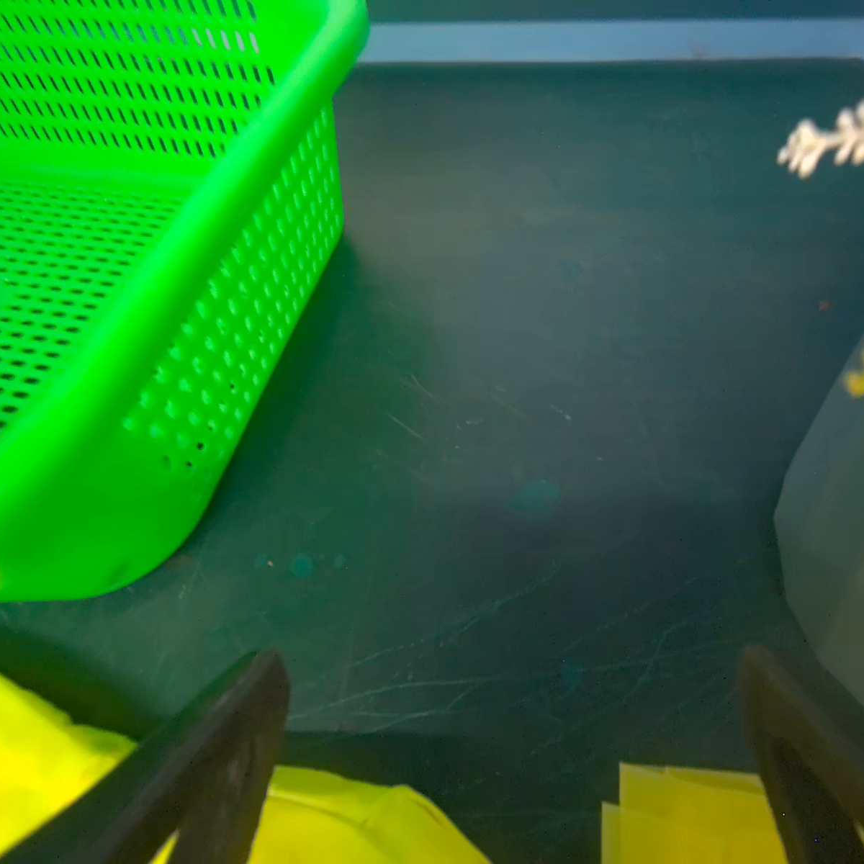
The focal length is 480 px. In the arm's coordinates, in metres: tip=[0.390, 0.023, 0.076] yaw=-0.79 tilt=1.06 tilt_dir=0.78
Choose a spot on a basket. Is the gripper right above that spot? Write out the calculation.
Basket: pixel (78, 217)
Spot straight below the gripper: (504, 725)
Offset right in the image: about -0.241 m
Offset up in the image: about 0.228 m
Image right, in the arm's axes = (cos(yaw), sin(yaw)) = (cos(-0.79), sin(-0.79)) = (0.704, -0.710)
Image up, in the arm's axes = (-sin(yaw), cos(yaw)) = (0.710, 0.704)
Move = offset right * image right + offset up * image up = -0.241 * (0.704, -0.710) + 0.228 * (0.710, 0.704) = (-0.008, 0.332) m
New position = tip + move = (0.390, 0.023) + (-0.008, 0.332) = (0.382, 0.355) m
Distance to move = sqrt((-0.008)^2 + 0.332^2) = 0.332 m
Lined up (within 0.02 m)? 0.332 >= 0.02, so no
